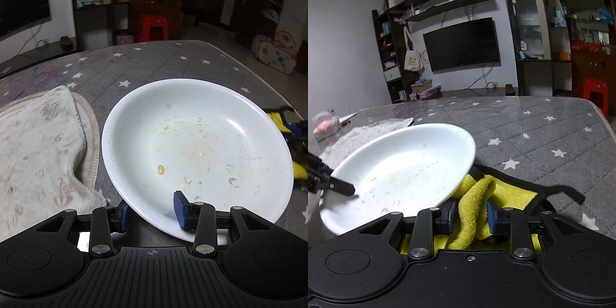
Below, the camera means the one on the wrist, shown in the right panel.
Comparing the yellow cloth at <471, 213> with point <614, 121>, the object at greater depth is point <614, 121>.
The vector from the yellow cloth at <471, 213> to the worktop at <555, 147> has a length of one hundred ninety-six millimetres.
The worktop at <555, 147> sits two hundred forty-six millimetres from the camera.
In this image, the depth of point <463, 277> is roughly forty-three millimetres.
